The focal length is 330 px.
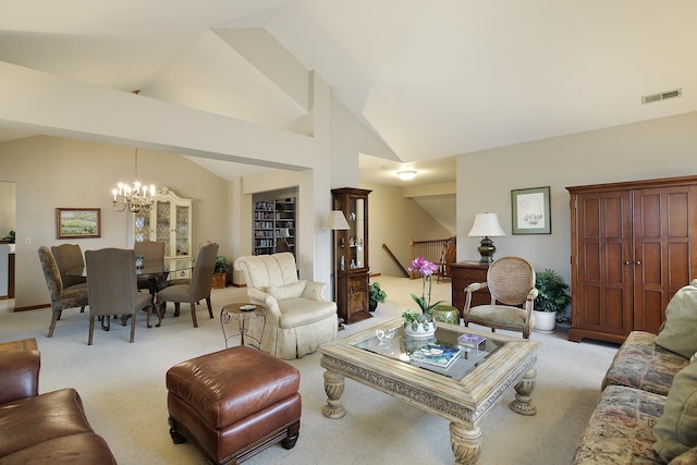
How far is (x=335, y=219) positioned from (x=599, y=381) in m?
3.15

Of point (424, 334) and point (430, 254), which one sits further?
point (430, 254)

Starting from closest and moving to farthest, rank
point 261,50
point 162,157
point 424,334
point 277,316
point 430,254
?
point 424,334 < point 277,316 < point 261,50 < point 162,157 < point 430,254

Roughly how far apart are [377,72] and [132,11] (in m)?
2.68

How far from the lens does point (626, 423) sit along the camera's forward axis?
4.87ft

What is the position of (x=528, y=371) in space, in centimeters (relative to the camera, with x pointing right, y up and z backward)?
(123, -95, -228)

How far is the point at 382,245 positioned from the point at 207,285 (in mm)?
5315

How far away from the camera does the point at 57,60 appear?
3.31 m

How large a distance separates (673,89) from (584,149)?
0.99 meters

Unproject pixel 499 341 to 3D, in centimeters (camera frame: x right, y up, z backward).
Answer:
(113, -81, -250)

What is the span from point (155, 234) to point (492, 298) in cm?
630

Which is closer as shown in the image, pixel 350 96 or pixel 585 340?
pixel 585 340

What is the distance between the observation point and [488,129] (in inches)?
186

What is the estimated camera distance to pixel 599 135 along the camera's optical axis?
13.7 ft

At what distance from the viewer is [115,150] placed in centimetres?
643

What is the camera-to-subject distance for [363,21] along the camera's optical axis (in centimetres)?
371

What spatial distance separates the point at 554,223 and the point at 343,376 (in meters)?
3.78

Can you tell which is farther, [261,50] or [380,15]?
[261,50]

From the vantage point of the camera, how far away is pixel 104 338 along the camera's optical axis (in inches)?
159

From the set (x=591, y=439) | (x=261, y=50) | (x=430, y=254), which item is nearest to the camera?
(x=591, y=439)

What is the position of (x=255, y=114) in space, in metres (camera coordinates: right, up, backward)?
(-1.42, 1.79, -5.10)

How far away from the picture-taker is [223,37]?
3.95m

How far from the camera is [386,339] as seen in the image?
2.60 metres
